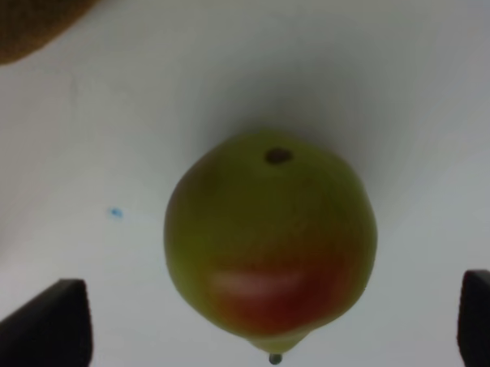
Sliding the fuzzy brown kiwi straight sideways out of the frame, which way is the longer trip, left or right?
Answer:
right
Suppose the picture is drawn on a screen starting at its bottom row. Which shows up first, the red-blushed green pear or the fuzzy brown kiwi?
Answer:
the red-blushed green pear
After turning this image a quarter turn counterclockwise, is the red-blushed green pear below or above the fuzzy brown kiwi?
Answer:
above
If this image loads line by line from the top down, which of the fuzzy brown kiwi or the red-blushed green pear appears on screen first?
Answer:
the fuzzy brown kiwi
